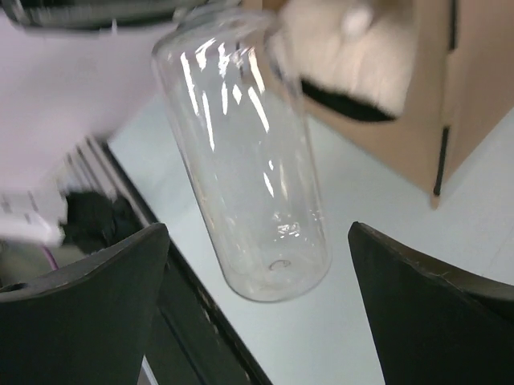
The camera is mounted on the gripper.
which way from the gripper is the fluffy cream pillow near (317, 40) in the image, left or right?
Right.
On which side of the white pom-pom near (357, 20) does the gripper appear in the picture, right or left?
Left.
